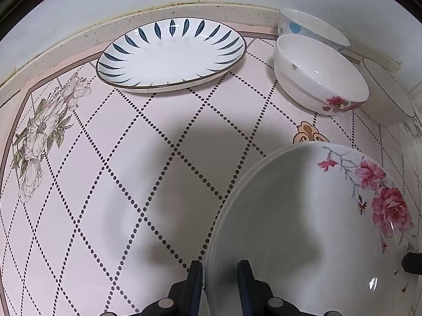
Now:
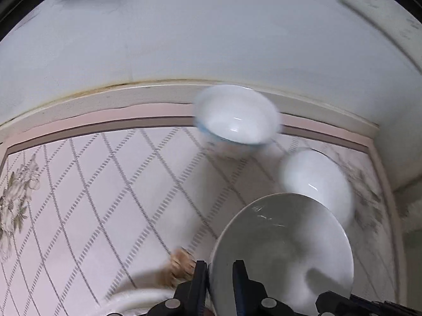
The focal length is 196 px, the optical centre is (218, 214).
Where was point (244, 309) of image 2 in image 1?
on the gripper
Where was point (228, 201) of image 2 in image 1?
hidden
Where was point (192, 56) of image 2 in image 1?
out of view
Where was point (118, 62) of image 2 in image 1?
out of view
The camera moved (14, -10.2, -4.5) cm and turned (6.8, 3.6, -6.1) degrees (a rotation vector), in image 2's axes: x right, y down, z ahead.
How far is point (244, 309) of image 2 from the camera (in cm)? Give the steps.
Match in image 1: it moves with the camera, so can't triangulate
Depth ≈ 7.8 cm
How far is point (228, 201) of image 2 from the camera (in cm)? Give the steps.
Match in image 1: hidden, so can't triangulate
Depth ≈ 26.7 cm
